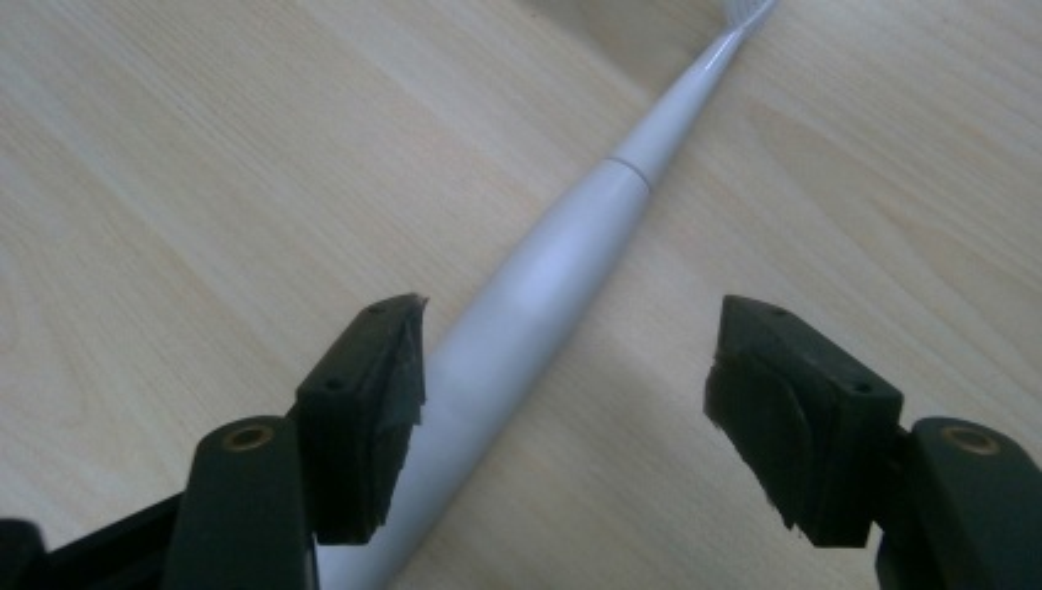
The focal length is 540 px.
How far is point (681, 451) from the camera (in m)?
0.140
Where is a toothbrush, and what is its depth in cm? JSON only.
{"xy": [554, 274], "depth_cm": 13.7}
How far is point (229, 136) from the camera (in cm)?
16.3
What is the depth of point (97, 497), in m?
0.141
